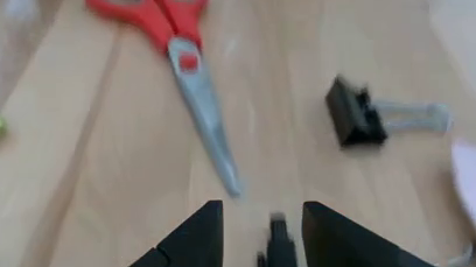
With the picture turned half a revolution, where would the black clip near (x=356, y=114) lie relative to the gripper, left or right? left
Compared with the left side of the image, does the right side show less or more of the black clip near (x=356, y=114)? more
If you stood in front of the camera looking at it, would the red-handled scissors near (x=162, y=20) be on your right? yes
